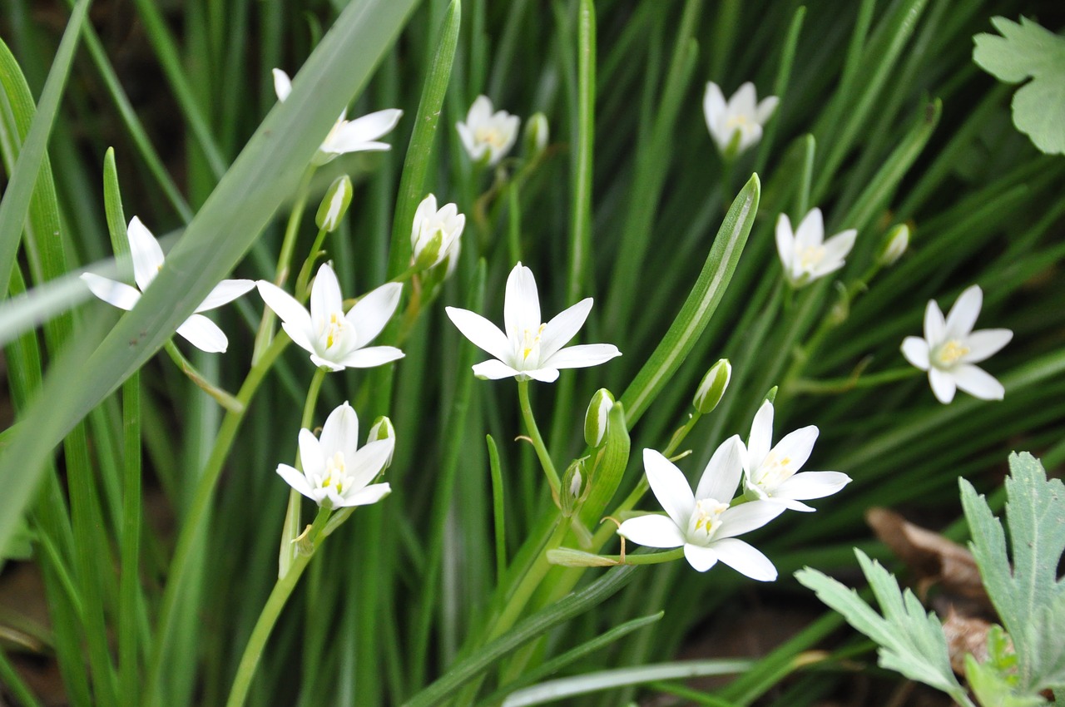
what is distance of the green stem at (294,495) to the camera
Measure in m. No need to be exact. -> 0.22 meters
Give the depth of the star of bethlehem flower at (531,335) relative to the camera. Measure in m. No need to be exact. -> 0.22 meters
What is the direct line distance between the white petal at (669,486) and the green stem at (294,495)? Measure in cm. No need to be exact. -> 8 centimeters
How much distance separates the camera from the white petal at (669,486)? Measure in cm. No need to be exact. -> 20 centimeters
